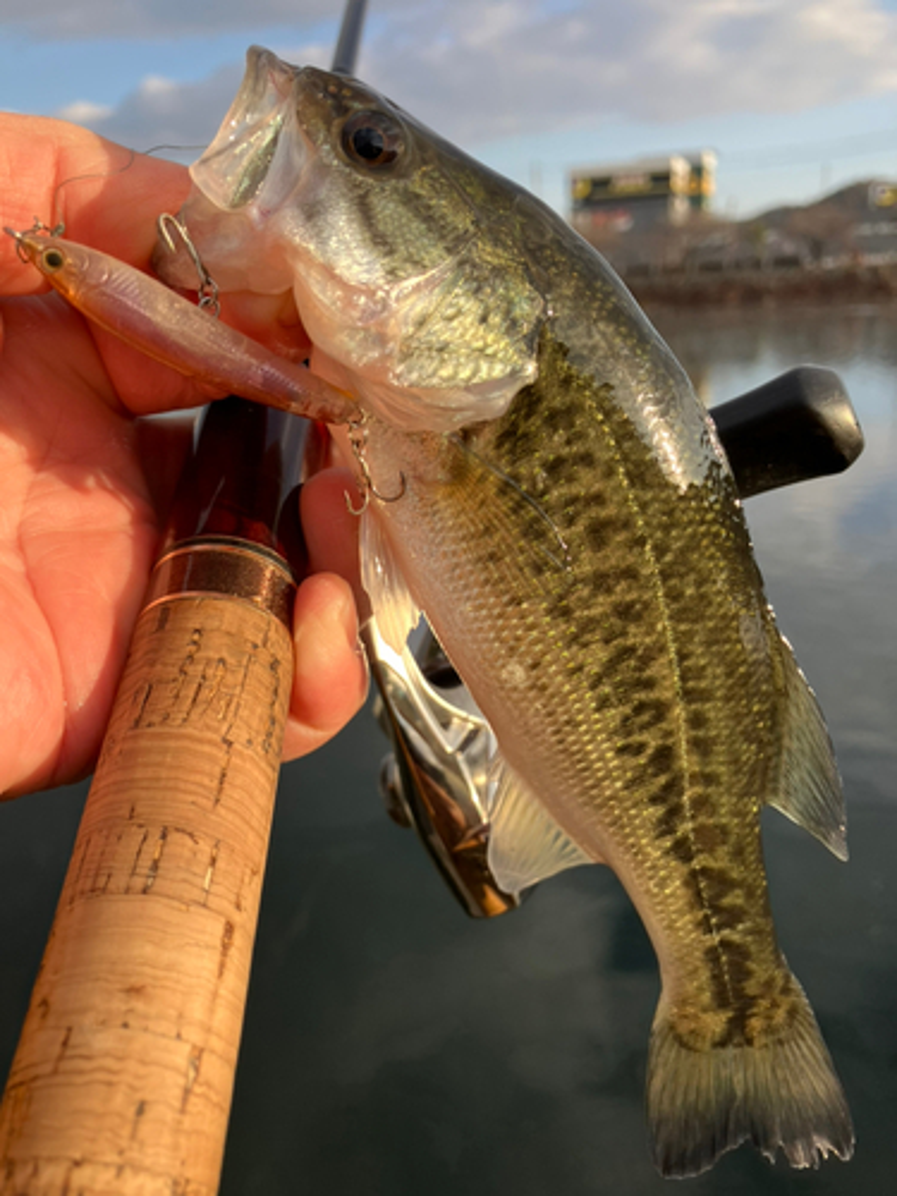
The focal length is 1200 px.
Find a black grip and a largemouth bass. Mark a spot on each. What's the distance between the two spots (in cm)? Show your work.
Black grip: at (790, 431), depth ≈ 22.3 cm
Largemouth bass: at (556, 568), depth ≈ 20.5 cm
Difference in the image plane ≈ 5.2 cm
Depth difference = 22.3 − 20.5 = 1.8 cm
Distance = √(difference in the image plane² + depth difference²) = √(5.2² + 1.8²) = 5.5 cm
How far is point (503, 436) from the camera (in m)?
0.20
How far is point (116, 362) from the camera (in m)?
0.24
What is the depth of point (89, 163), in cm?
22.1
